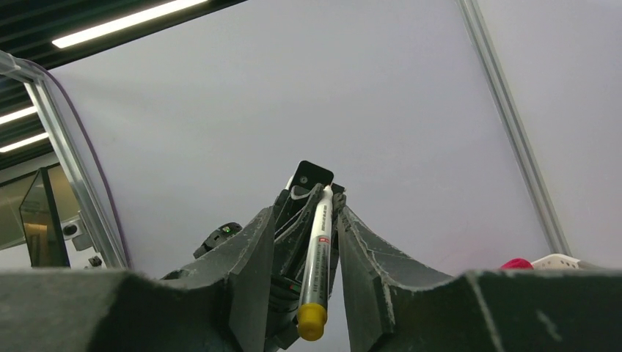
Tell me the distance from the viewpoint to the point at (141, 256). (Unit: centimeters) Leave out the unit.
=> 72.7
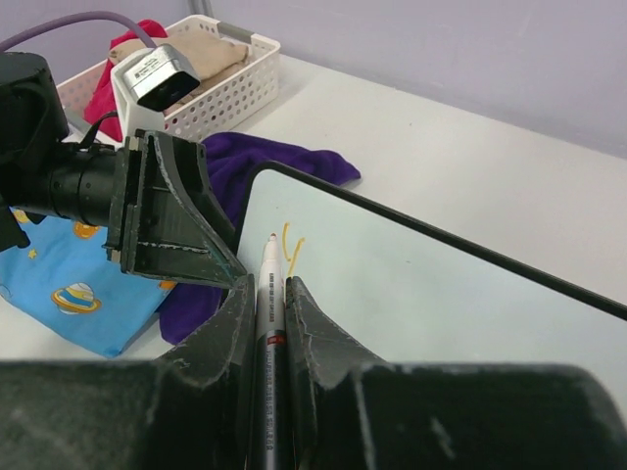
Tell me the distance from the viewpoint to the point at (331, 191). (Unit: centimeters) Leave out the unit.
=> 26.3
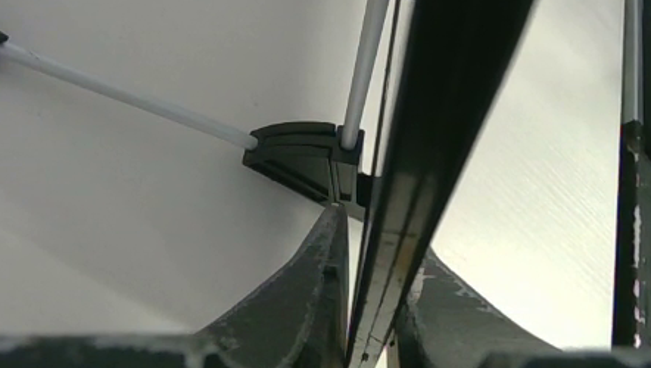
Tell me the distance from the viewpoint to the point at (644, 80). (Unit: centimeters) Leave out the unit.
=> 46.1
